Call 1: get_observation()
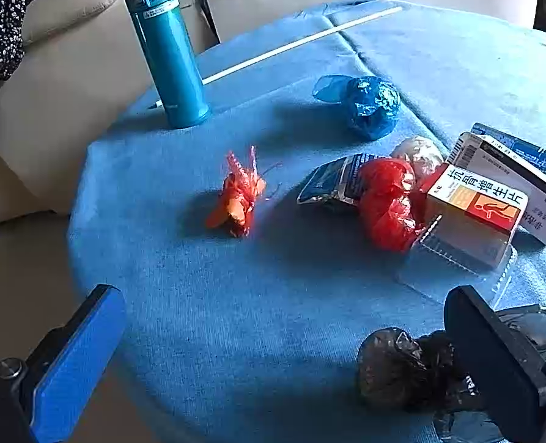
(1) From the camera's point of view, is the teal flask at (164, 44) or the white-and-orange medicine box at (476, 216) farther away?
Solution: The teal flask is the more distant one.
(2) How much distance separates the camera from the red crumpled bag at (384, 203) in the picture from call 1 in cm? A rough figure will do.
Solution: Approximately 31 cm.
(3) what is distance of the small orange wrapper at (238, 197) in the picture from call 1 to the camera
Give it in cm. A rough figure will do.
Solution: Close to 38 cm.
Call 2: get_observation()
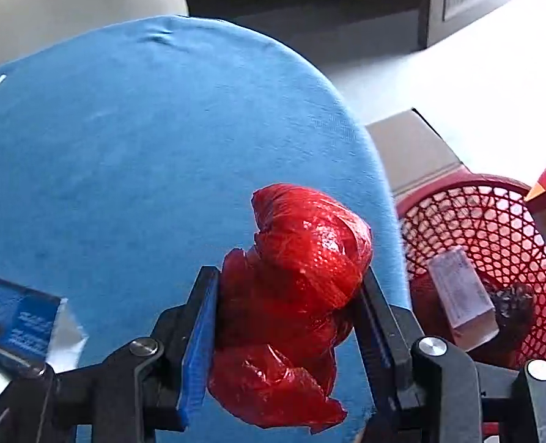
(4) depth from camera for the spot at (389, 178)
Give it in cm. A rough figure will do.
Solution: Looks like 50 cm.
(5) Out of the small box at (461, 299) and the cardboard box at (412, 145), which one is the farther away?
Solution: It would be the cardboard box.
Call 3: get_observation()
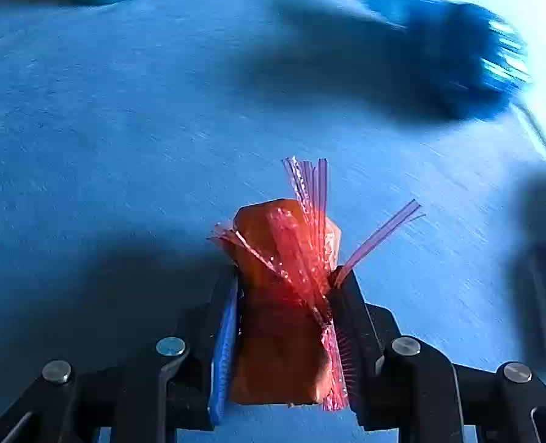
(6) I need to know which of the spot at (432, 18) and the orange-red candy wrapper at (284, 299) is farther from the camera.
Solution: The farther one is the spot at (432, 18).
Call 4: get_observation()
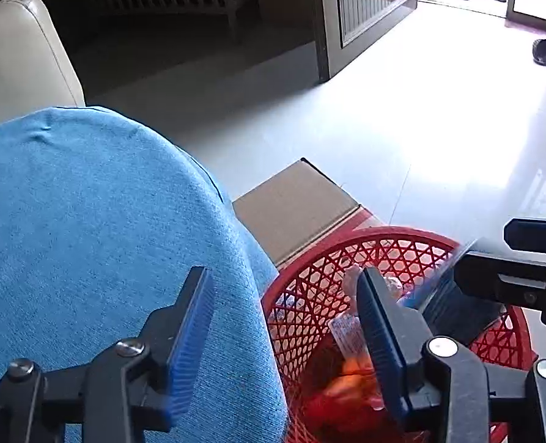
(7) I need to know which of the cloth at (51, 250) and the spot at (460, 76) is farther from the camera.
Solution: Looks like the spot at (460, 76).
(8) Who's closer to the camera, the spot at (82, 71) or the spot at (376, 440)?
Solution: That's the spot at (376, 440).
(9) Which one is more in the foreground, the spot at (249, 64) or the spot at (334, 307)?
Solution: The spot at (334, 307) is closest.
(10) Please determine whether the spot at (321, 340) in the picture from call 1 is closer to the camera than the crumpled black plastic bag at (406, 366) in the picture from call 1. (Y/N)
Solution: N
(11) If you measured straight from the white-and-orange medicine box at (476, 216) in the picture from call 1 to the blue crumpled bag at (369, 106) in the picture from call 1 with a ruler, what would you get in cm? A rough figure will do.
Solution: Just about 21 cm.
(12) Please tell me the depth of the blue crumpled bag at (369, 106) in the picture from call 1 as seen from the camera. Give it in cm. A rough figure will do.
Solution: I'd estimate 42 cm.
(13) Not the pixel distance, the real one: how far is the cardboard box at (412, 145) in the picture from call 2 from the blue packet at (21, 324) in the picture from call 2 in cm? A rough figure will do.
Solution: My estimate is 53 cm.
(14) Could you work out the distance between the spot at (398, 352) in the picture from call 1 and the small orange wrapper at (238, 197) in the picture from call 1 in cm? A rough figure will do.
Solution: Approximately 23 cm.
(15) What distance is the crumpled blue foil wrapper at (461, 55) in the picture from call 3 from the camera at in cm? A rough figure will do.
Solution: Close to 17 cm.
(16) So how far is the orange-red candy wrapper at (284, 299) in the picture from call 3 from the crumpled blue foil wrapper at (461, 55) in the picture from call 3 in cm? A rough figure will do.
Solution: Around 16 cm, point to point.
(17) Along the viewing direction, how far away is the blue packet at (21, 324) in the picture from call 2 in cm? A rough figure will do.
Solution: 22 cm from the camera.
